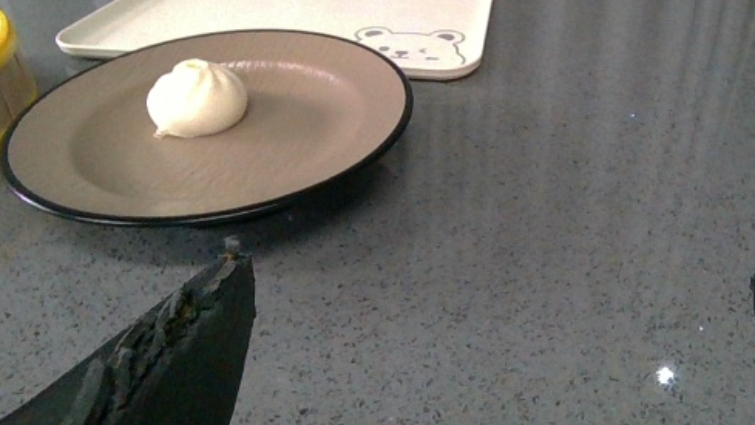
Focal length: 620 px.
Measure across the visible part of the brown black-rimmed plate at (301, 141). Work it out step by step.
True size ≈ 21.8 cm
Edges: (0, 160), (413, 97)
Apparent size = √((413 − 0)² + (160 − 97)²) = 418 px
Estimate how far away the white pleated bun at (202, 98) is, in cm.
36.0
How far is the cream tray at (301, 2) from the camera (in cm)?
61.0
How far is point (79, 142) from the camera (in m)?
0.346
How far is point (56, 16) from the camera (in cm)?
63.3
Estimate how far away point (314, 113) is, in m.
0.399
